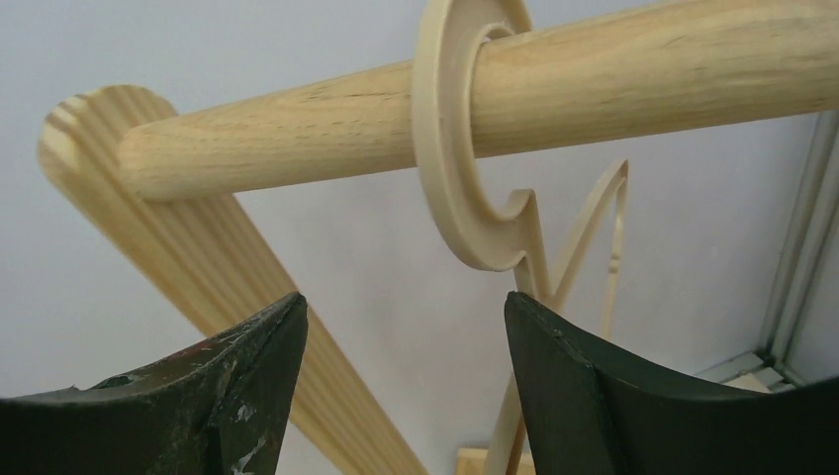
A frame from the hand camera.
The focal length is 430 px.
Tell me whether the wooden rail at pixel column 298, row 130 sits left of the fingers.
yes
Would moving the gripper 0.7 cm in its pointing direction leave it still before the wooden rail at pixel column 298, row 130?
yes
